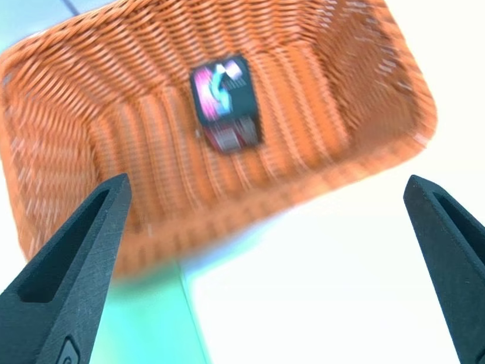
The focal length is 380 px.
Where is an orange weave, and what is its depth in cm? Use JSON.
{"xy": [91, 92], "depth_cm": 35.6}
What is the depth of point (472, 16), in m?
0.35
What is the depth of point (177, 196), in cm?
34.7
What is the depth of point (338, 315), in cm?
31.1
